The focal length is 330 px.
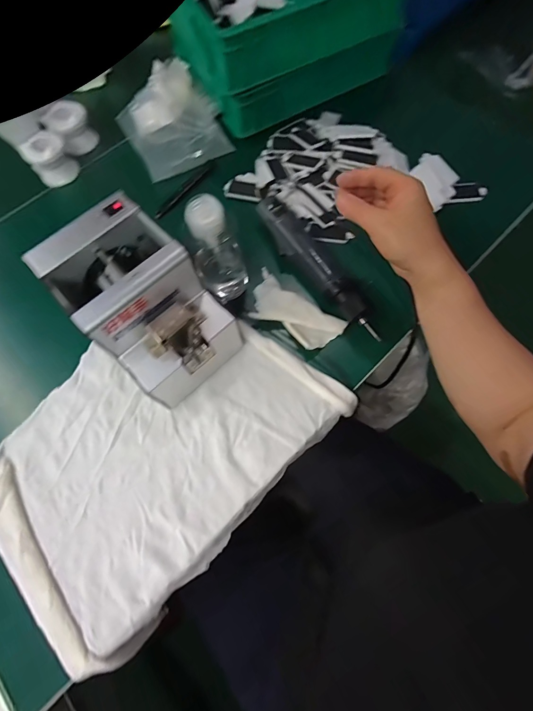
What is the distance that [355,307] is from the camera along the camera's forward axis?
0.42 m

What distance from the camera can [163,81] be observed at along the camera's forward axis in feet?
1.92

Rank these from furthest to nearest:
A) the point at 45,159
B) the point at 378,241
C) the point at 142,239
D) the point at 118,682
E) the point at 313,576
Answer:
the point at 118,682
the point at 45,159
the point at 313,576
the point at 142,239
the point at 378,241

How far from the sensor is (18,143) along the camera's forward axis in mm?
547

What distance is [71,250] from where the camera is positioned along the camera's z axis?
342 millimetres

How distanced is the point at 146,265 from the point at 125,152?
39.1 centimetres

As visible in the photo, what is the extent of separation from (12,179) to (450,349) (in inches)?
28.23

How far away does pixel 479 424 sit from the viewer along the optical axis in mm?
363

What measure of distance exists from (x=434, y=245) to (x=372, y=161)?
0.906 ft

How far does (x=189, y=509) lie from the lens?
1.214 ft

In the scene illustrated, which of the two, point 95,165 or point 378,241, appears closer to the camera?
point 378,241

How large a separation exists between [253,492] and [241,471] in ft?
0.09

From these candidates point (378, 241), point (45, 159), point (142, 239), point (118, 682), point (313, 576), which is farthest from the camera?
point (118, 682)

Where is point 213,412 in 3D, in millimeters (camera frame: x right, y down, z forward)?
(-66, 71, 409)

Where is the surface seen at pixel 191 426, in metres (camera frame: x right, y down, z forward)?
(-0.093, 0.088, 0.406)

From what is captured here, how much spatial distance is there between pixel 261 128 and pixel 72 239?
39.9cm

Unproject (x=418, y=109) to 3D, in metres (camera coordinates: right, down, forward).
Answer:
(0.277, -0.447, 0.601)

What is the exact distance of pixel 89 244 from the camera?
0.35 meters

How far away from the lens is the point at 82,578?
34.6cm

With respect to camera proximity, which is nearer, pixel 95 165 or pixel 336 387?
pixel 336 387

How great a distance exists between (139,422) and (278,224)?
0.33m

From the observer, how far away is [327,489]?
0.53 metres

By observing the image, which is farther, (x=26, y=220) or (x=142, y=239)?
(x=26, y=220)
